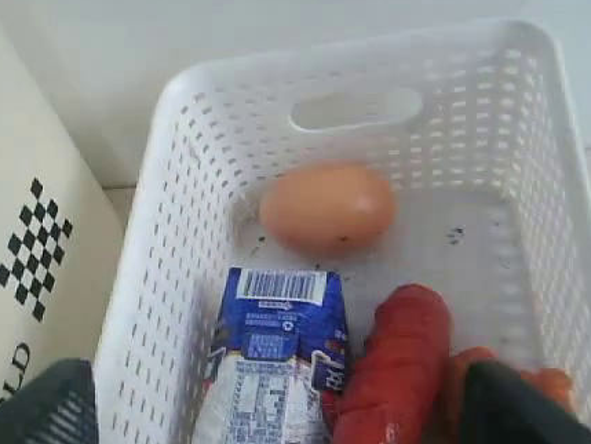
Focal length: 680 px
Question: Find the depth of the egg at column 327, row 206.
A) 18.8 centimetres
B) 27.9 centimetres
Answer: B)

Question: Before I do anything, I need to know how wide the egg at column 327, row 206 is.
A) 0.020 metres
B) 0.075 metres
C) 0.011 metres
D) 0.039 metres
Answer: D)

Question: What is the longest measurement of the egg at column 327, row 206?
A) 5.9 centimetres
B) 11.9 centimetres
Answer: A)

